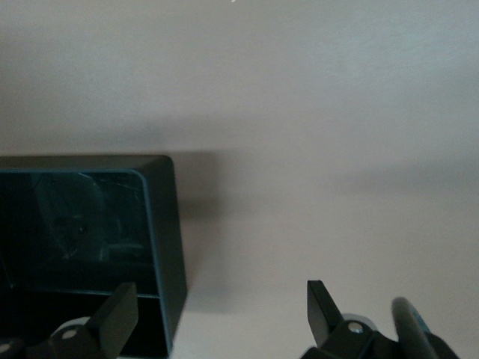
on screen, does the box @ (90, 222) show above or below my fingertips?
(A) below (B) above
(B)
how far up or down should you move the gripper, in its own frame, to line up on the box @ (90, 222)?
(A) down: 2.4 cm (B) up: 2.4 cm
(A)
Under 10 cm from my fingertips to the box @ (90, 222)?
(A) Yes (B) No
(B)
